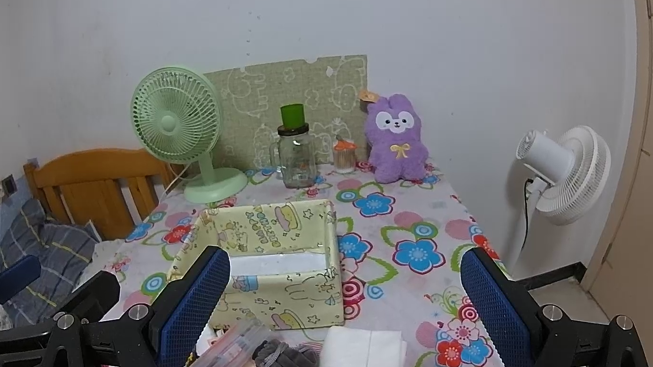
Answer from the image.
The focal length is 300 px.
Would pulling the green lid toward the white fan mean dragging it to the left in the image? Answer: no
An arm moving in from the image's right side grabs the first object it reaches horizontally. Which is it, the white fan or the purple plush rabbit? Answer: the white fan
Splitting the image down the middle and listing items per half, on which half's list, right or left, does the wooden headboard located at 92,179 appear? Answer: left
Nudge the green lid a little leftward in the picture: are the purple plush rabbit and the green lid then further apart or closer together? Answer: further apart
